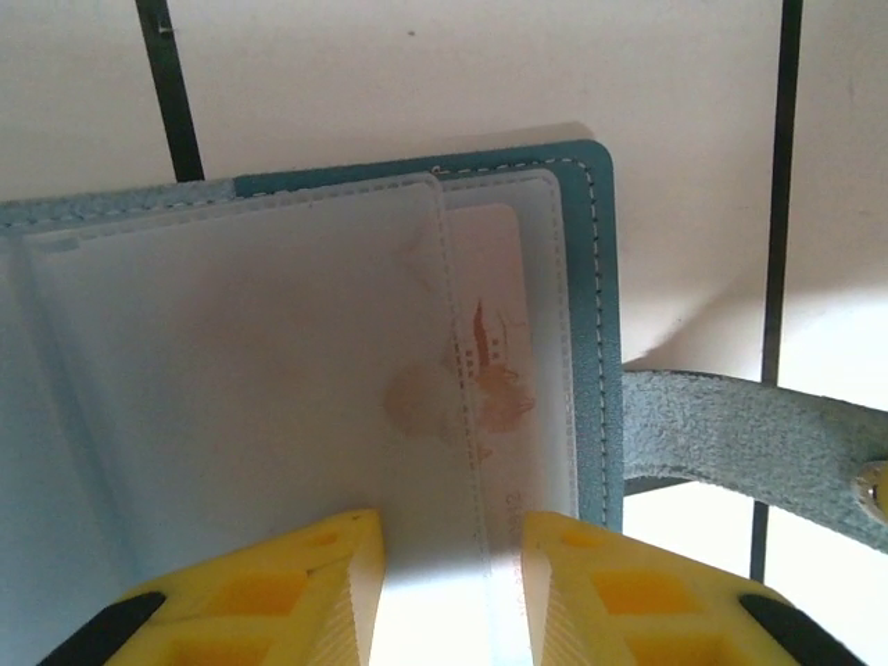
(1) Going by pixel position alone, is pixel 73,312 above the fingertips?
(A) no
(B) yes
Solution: B
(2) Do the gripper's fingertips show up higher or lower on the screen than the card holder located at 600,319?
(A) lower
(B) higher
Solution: A
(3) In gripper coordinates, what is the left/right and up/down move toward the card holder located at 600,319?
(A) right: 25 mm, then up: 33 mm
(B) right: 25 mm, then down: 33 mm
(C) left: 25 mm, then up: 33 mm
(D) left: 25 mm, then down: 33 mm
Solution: A
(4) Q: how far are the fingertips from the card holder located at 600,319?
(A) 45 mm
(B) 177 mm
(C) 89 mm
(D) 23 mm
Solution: A
